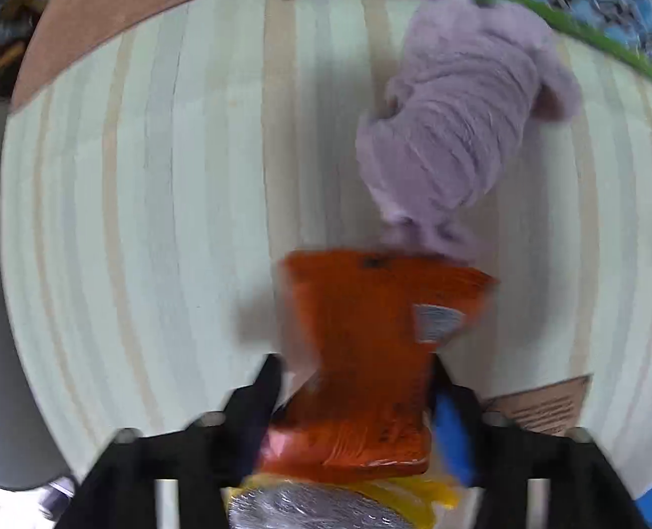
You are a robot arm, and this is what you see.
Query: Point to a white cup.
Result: Can't see any white cup
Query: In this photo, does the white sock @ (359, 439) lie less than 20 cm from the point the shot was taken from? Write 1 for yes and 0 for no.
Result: Not found
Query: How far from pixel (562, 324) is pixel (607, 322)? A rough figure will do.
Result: Roughly 4 cm
